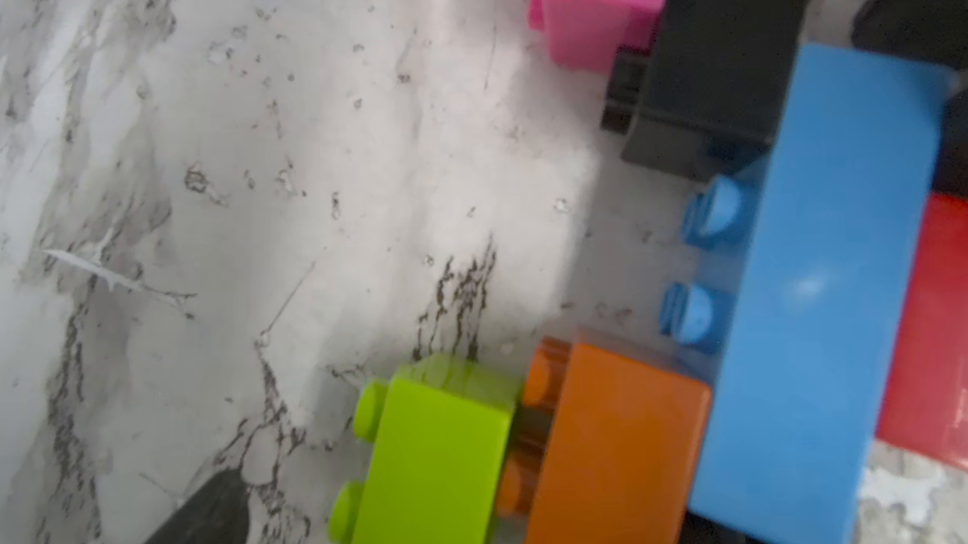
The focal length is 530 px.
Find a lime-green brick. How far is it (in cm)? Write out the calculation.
Location: (438, 416)
Edge pixels: (367, 480), (493, 510)
Size in pixels = sqrt((493 - 367)^2 + (510 - 480)^2) = 130 px
Real size ≈ 2.0 cm
Depth = focal length * real size / size in pixels = 530 * 2.0 / 130 = 8.2 cm
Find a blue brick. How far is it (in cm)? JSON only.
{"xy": [802, 273], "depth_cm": 7.2}
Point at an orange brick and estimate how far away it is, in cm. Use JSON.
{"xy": [630, 406], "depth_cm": 7.5}
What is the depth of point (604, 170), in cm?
11.1
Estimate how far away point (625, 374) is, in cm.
7.6
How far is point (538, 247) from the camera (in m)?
0.112
